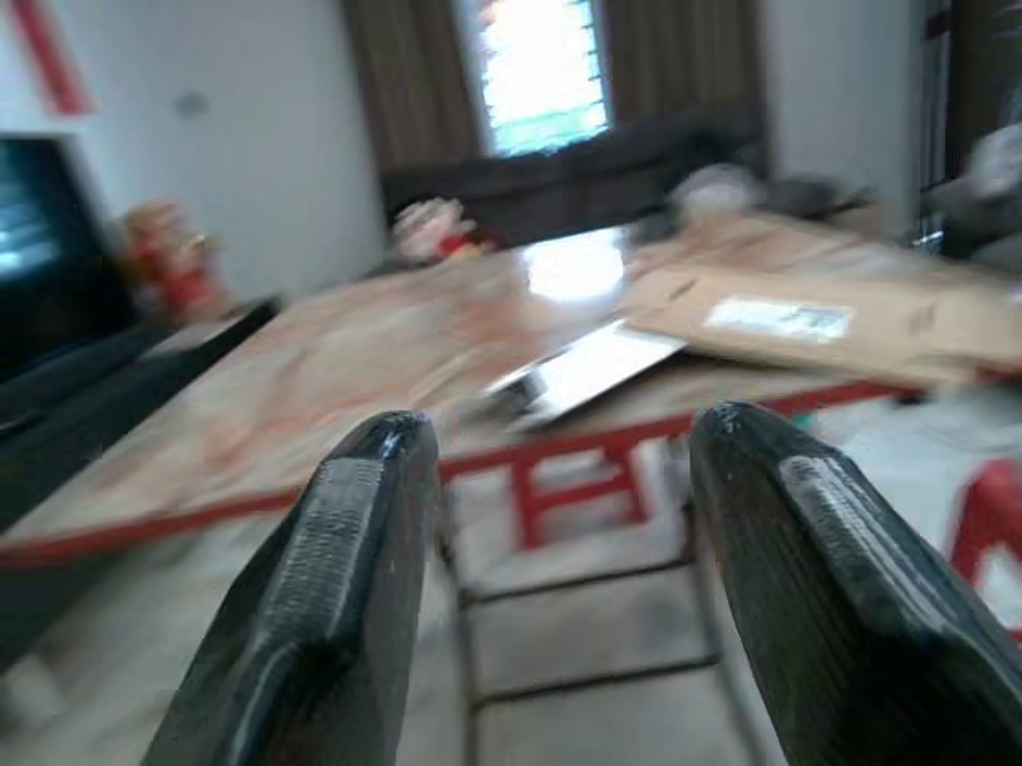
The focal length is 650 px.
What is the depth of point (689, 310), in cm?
54.8
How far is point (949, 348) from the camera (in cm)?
45.2
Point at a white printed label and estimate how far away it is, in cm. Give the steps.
Position in the image: (746, 315)
Opposite edges: (712, 312), (848, 326)
Size in pixels = √((848 − 712)² + (326 − 312)²) = 137 px
Real size ≈ 10.3 cm
Distance from the camera = focal length × real size ÷ size in pixels = 650 × 10.3 ÷ 137 = 48.9 cm
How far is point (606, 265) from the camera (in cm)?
93.4
